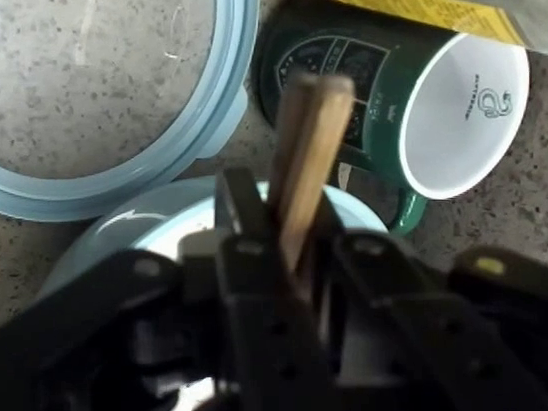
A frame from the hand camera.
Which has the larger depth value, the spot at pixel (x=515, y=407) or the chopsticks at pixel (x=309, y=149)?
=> The chopsticks at pixel (x=309, y=149) are further.
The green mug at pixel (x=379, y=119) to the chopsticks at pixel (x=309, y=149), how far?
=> Roughly 21.5 centimeters.
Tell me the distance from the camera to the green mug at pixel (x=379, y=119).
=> Roughly 34.6 centimeters.
